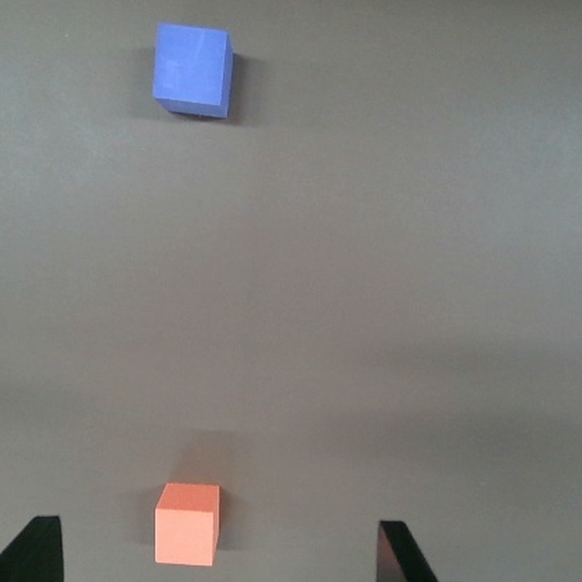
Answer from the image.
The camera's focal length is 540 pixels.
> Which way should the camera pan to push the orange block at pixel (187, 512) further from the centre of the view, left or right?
right
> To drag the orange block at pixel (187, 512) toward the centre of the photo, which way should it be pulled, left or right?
right
